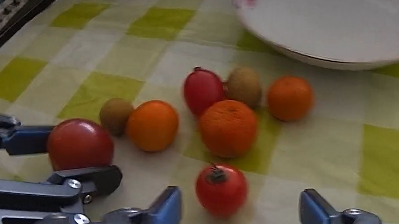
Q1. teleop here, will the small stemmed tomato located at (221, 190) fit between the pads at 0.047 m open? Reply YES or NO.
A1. YES

